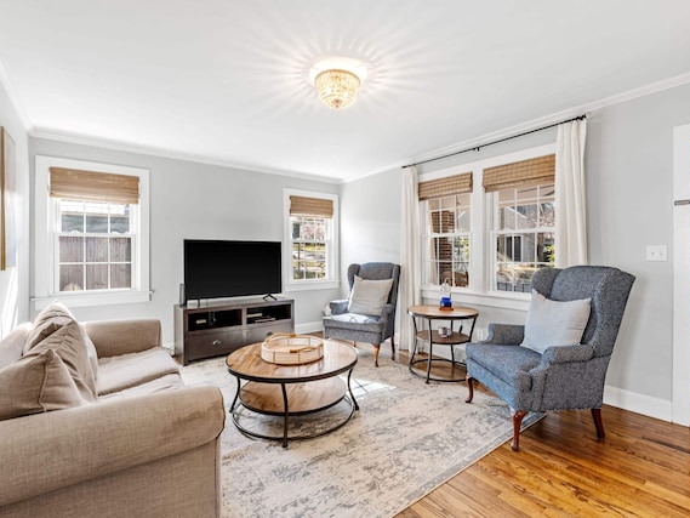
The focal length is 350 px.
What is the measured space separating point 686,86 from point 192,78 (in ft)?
11.5

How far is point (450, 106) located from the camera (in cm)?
296

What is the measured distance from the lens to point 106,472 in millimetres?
1147

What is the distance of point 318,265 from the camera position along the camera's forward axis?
224 inches

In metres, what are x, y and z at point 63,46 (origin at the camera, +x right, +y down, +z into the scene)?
(-1.70, -1.29, 2.17)

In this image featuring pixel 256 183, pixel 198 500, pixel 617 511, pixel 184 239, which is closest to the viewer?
pixel 198 500

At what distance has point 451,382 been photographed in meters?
3.32

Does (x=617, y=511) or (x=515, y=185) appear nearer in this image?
(x=617, y=511)

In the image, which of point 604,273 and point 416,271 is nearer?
point 604,273

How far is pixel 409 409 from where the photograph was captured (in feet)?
9.07

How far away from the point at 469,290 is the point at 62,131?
4521 millimetres

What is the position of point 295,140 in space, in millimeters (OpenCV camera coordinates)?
(-532, -1283, 3837)

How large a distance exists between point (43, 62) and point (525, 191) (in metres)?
3.99

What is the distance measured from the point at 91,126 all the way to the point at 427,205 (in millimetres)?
3669

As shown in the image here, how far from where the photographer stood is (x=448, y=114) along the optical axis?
10.3 feet

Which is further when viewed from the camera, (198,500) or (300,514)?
(300,514)

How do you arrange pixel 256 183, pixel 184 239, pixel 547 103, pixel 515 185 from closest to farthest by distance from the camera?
1. pixel 547 103
2. pixel 515 185
3. pixel 184 239
4. pixel 256 183

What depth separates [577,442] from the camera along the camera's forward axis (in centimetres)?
229

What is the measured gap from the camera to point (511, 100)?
284cm

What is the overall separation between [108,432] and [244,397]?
1506 millimetres

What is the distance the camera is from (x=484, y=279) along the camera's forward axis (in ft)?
12.3

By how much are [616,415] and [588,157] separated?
2057 mm

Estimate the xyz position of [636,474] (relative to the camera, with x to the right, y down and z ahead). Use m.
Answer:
(1.61, 1.20, 1.94)
